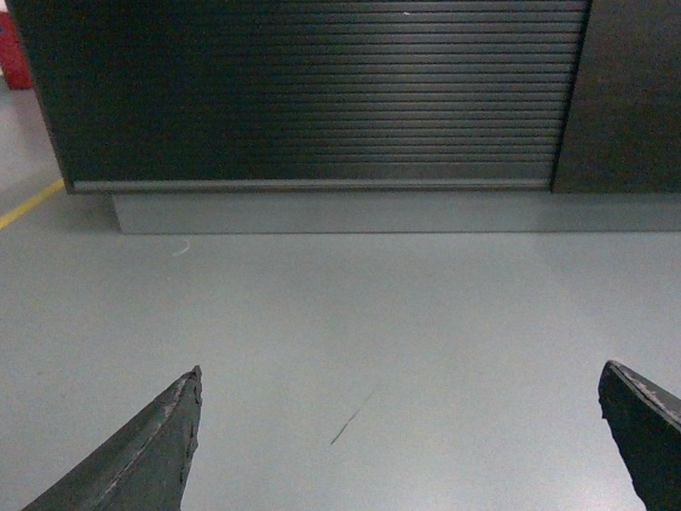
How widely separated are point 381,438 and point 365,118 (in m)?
0.77

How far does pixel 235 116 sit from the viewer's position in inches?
48.37

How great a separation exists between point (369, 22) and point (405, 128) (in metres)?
0.25

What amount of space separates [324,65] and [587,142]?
657 mm

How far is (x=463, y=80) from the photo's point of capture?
3.801ft

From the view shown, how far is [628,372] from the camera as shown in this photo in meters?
0.09

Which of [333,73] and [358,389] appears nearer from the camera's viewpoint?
[358,389]

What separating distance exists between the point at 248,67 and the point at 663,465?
1.23 m

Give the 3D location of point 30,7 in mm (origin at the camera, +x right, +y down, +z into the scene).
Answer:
(-685, -548, 1125)

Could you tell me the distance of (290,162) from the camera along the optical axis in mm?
1271

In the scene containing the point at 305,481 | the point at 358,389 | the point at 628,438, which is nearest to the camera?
the point at 628,438

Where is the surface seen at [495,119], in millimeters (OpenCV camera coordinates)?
(376, -330, 1194)

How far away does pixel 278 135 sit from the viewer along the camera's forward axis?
4.085 ft

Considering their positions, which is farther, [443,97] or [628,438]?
[443,97]

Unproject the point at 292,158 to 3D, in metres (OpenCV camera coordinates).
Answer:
(-0.122, -0.248, 1.267)

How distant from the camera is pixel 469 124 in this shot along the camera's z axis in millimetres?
1203

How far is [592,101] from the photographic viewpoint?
1143 millimetres

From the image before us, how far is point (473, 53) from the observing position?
1.13 meters

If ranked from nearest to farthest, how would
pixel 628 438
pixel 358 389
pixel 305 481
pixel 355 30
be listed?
pixel 628 438 → pixel 305 481 → pixel 358 389 → pixel 355 30

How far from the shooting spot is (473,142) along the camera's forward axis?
1.22 metres

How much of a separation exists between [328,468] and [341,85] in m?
0.87

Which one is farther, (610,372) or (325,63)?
(325,63)

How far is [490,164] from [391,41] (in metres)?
0.38
